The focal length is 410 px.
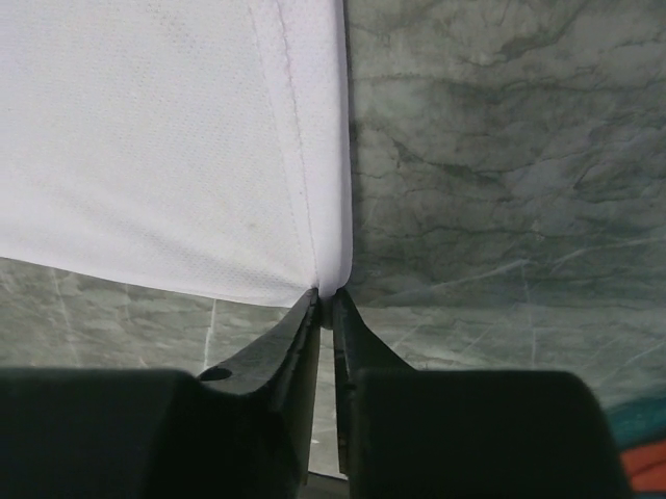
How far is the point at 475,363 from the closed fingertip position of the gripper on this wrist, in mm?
66

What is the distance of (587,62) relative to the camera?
79 millimetres

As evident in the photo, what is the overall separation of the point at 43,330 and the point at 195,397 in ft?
0.85

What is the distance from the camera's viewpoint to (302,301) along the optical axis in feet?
0.42

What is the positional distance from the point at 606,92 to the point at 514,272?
0.06 metres

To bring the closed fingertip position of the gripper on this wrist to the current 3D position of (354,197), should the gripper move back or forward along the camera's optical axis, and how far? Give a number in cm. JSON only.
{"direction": "back", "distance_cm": 3.4}

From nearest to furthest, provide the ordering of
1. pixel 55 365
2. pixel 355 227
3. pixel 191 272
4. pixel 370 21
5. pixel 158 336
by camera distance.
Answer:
1. pixel 370 21
2. pixel 355 227
3. pixel 191 272
4. pixel 158 336
5. pixel 55 365

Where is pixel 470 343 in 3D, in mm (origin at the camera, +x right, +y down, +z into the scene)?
(48, 36, 153)

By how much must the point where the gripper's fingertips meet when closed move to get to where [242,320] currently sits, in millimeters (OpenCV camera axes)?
(-37, 13, 28)

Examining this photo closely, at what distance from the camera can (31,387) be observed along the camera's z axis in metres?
0.03

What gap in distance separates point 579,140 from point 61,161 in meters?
0.15

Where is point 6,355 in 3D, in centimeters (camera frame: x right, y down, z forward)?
(-23.6, 7.6, 28.5)

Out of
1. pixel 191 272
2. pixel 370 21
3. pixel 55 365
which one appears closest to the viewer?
pixel 370 21

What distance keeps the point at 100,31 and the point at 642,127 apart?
123 millimetres

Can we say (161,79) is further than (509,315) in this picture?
No

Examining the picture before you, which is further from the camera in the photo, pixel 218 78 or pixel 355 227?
pixel 355 227

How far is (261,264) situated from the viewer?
0.476 ft

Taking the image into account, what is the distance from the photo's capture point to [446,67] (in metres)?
0.09

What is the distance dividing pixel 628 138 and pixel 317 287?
0.327 feet

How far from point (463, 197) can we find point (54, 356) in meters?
0.28

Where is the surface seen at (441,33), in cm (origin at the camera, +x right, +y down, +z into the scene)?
(2.0, -4.3, 8.1)

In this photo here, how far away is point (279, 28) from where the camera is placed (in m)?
0.09

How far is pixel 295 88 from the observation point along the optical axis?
95 millimetres

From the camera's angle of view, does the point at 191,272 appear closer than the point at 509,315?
No

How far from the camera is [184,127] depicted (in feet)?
0.36

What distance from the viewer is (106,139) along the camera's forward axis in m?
0.12

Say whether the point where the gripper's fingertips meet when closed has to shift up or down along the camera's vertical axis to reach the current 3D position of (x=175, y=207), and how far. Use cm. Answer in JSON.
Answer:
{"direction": "up", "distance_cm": 3.2}
